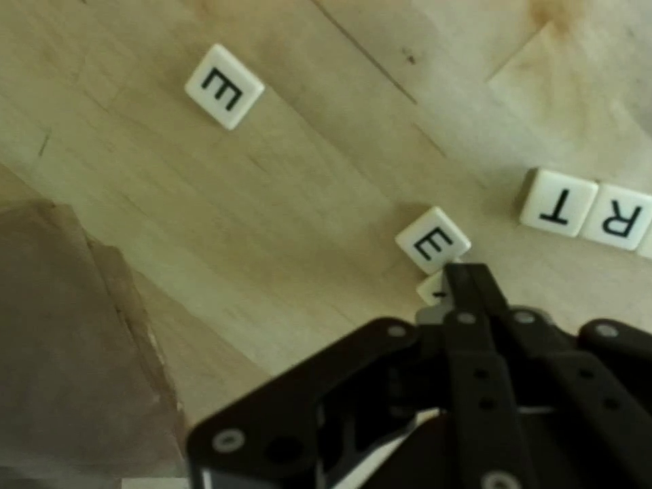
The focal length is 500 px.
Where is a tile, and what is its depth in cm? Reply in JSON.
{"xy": [223, 87], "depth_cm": 15.2}
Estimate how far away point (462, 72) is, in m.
0.145
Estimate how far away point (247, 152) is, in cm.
16.6
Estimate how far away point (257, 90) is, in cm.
15.2
